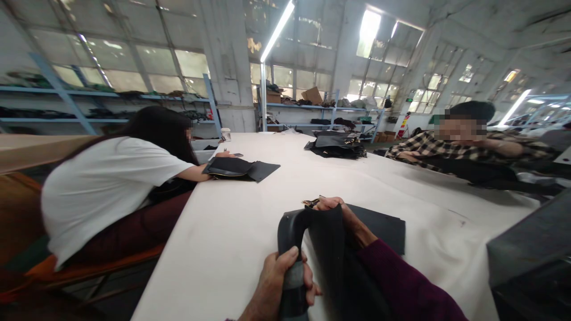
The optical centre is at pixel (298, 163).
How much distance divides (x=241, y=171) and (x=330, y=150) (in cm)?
73.5

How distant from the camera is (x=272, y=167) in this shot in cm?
80.1

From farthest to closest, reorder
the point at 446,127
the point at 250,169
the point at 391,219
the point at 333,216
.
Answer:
the point at 446,127 → the point at 250,169 → the point at 391,219 → the point at 333,216

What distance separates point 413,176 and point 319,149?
690 millimetres

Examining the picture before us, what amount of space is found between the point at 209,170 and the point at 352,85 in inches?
204.98

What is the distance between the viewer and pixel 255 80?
3323 millimetres

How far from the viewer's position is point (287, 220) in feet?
0.885

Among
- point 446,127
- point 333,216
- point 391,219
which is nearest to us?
point 333,216

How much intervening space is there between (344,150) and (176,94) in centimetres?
377.6

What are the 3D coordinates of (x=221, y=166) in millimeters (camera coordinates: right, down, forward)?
(-381, 23, 689)

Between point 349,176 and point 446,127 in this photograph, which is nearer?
point 349,176

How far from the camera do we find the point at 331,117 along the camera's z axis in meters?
3.749

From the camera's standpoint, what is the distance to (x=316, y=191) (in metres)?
0.549

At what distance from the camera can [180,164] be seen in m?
0.574

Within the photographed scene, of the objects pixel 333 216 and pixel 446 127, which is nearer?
pixel 333 216

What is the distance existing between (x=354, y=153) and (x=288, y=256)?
0.934 metres

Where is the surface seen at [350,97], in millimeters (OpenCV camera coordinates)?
(1568, -2619, 4121)

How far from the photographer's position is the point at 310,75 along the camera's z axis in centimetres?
359.2

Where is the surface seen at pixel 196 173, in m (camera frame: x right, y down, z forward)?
(-0.442, 0.059, 0.604)

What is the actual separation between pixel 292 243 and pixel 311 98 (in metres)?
3.821

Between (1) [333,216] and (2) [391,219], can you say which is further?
(2) [391,219]

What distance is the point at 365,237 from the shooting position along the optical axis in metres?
0.280

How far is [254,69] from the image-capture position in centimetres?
317.5
